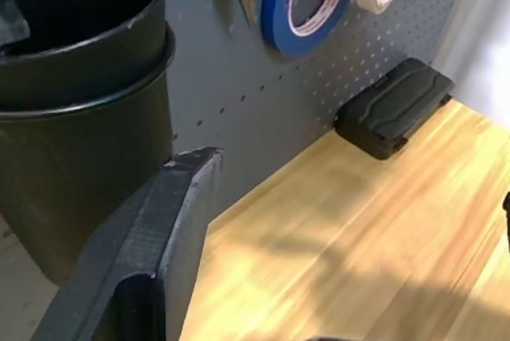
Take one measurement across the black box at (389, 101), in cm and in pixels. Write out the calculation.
Physical span ≈ 8.5 cm
Edge pixels: (371, 85), (417, 128)
Span in pixels = sqrt((417 - 371)^2 + (128 - 85)^2) = 63 px
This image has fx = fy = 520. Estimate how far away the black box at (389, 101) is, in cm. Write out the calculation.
Distance from the camera = focal length * physical span / span in pixels = 520 * 8.5 / 63 = 70.2 cm
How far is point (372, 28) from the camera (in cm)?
58.4
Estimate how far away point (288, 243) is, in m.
0.52
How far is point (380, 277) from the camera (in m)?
0.51
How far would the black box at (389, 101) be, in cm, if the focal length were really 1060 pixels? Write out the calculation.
Distance from the camera = focal length * physical span / span in pixels = 1060 * 8.5 / 63 = 143.0 cm
